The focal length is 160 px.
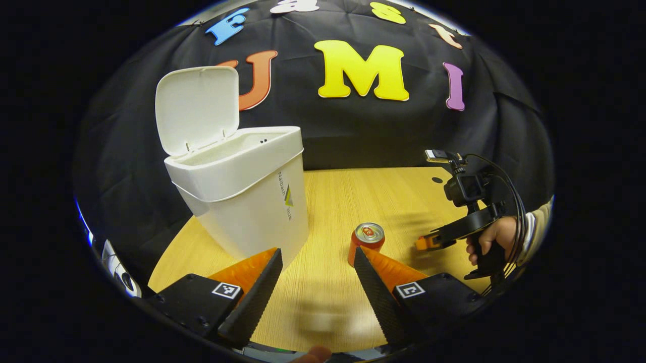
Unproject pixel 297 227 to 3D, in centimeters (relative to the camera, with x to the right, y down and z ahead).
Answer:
(-4.7, 9.1, 30.4)

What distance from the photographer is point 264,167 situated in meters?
0.181

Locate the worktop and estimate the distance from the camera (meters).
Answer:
(333, 202), 0.504 meters

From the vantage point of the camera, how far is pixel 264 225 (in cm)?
20.9

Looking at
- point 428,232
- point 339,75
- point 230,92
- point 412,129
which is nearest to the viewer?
point 230,92

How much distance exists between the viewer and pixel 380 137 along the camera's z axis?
56.4 centimetres

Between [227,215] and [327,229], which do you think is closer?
[227,215]

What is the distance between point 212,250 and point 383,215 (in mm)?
483

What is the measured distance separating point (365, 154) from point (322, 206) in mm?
302

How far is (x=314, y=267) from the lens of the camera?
11.88 inches

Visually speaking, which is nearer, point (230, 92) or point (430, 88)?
point (230, 92)

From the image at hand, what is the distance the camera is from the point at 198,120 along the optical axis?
0.695ft

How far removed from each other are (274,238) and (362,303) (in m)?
0.214

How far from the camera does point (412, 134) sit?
1.817 ft

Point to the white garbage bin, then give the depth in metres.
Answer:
[243,202], 0.165 metres

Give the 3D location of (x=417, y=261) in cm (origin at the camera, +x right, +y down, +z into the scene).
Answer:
(21.8, 19.4, 28.2)

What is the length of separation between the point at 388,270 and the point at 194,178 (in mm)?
198

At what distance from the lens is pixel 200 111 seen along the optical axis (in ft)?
0.682

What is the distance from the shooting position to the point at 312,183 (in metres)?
0.611
